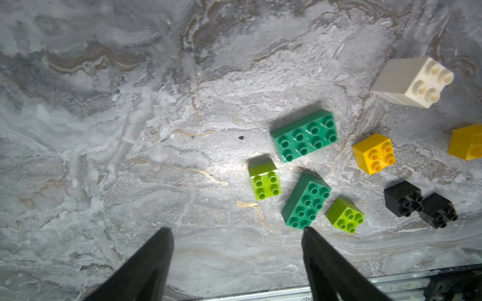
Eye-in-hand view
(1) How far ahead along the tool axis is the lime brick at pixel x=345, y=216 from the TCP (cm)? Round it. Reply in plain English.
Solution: Only counting the approach direction, the lime brick at pixel x=345, y=216 is forward of the fingertip plane by 9 cm.
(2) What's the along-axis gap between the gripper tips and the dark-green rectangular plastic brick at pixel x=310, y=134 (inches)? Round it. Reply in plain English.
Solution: To be level with the dark-green rectangular plastic brick at pixel x=310, y=134, the gripper must still advance 4 in.
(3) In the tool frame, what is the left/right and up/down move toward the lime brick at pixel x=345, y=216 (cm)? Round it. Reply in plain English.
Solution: In the gripper's frame, pointing the fingers straight at the lime brick at pixel x=345, y=216 calls for a shift of 14 cm right and 8 cm down.
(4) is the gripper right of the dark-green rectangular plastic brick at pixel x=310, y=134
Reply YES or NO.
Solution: NO
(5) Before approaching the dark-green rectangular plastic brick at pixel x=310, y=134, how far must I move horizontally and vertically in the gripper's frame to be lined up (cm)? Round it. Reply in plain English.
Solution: In the gripper's own frame, pointing the fingers straight at the dark-green rectangular plastic brick at pixel x=310, y=134 calls for a shift of 7 cm right and 2 cm up.
